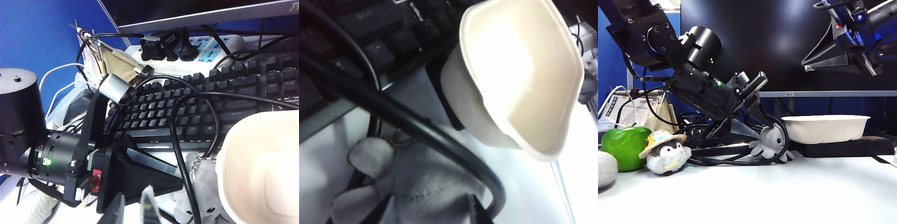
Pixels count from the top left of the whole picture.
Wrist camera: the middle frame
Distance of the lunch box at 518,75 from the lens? 23.6 centimeters
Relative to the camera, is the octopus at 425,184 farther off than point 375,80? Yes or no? no
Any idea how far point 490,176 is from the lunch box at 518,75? 17.3 centimeters
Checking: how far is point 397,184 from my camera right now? 9.1 centimeters
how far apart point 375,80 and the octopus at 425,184 6.4 centimeters
